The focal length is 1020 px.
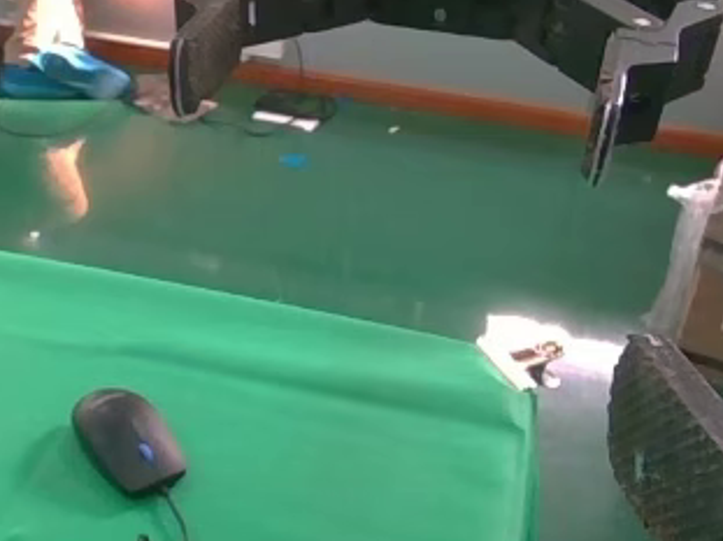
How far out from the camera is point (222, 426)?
764 millimetres

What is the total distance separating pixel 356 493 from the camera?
721 mm

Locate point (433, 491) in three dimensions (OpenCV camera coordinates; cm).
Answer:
(4.9, 15.9, 73.5)

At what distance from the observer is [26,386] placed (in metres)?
0.77

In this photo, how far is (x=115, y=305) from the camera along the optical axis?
0.88 meters

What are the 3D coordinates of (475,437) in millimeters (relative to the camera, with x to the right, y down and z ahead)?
(84, 130, 792)

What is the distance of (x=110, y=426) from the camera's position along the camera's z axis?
2.343ft

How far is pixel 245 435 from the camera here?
2.485 ft

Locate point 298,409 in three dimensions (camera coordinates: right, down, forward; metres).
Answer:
(-0.052, 0.110, 0.794)

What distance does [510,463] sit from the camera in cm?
77.1

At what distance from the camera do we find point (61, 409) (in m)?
0.76

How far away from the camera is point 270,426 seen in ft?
2.53
